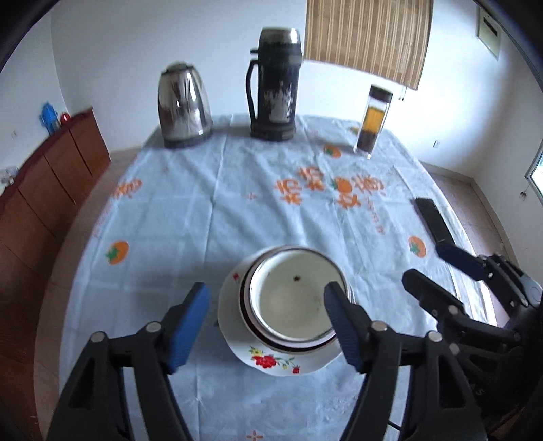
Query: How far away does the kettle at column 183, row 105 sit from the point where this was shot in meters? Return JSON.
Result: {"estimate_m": 0.449}
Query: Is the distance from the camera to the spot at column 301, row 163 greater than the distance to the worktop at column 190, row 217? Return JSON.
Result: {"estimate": true}
